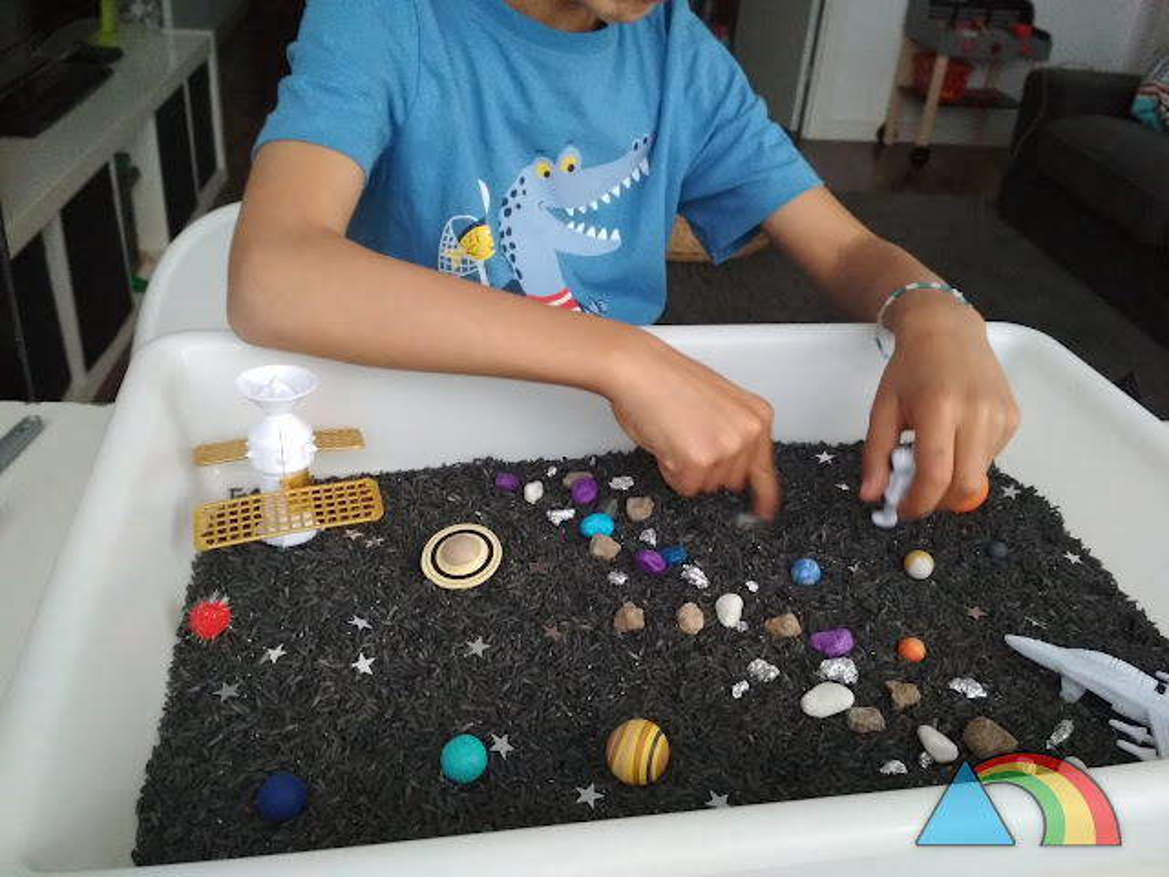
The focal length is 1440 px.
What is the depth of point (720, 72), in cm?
106.4
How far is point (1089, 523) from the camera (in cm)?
89.7
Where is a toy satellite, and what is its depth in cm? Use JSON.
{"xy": [282, 472], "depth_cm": 80.6}
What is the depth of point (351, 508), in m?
0.818
